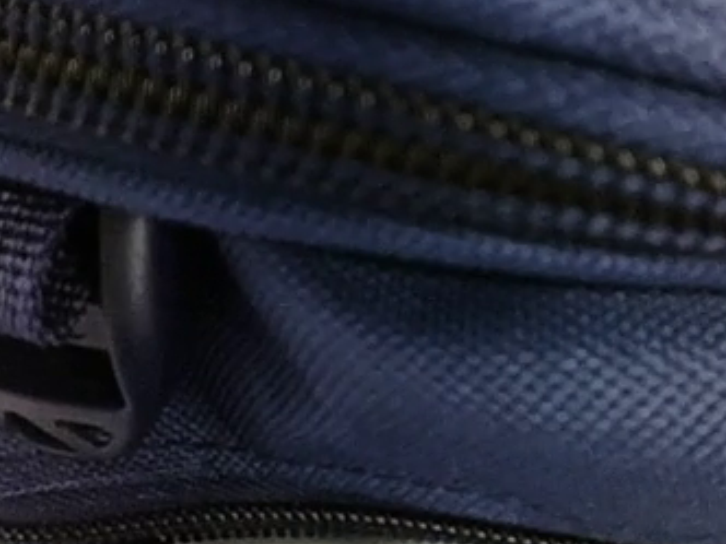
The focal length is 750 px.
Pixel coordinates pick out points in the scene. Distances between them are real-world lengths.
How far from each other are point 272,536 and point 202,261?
32 millimetres

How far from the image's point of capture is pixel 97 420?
0.222 ft

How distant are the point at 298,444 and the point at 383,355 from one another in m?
0.015

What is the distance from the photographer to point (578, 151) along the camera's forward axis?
0.161ft

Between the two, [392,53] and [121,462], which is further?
[121,462]

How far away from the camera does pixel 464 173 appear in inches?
2.00

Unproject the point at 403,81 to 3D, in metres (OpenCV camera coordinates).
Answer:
(0.003, -0.013, 0.050)

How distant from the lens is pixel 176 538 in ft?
0.251

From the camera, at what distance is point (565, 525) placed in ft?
0.205

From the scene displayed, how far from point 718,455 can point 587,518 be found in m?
0.014

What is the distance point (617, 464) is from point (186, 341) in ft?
0.127

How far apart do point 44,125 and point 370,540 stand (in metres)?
0.051

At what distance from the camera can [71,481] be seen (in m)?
0.077

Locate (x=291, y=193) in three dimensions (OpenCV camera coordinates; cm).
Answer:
(-0.5, -0.6, 5.4)

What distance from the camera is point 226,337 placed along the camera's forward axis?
6.6 centimetres

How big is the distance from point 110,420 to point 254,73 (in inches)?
1.42

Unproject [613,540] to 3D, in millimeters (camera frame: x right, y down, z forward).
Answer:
(22, 25, 62)

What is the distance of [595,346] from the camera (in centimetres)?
5.5

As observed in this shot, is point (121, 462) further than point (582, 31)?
Yes

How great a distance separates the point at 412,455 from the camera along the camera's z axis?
63 millimetres
